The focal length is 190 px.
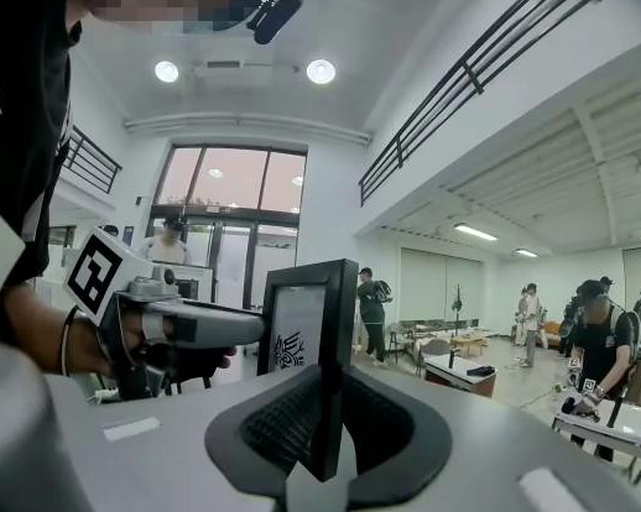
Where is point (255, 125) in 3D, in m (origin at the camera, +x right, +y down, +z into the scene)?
(-1.523, -3.050, 3.870)

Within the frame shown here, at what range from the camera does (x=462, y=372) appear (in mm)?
1162

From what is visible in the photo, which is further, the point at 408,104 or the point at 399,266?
the point at 399,266

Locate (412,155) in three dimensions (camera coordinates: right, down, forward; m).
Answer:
(1.239, -1.411, 2.276)

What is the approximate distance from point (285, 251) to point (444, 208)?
3.16 m

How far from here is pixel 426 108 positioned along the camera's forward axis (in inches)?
80.07

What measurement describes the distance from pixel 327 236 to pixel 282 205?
4.022 feet

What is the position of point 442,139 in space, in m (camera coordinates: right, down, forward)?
(1.214, -1.225, 1.557)

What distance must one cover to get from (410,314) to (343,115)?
495.2cm

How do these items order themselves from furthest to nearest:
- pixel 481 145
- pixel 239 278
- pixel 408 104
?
pixel 239 278, pixel 408 104, pixel 481 145

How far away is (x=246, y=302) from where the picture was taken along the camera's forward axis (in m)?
3.63

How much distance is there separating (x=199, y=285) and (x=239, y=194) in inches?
133.43

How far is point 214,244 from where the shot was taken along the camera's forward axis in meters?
3.72

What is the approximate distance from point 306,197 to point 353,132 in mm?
1907

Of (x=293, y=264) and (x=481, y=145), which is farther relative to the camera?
(x=293, y=264)

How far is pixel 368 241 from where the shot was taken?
4083mm

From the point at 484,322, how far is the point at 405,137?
5.81m

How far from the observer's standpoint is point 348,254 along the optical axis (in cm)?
394.8

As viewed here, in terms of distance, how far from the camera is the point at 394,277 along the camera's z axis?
4.10 metres

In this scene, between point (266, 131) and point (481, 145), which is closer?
point (481, 145)

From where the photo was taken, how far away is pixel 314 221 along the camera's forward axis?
12.887 feet

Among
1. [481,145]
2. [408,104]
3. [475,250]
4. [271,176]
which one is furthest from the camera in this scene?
[475,250]

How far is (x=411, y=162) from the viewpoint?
2.10m
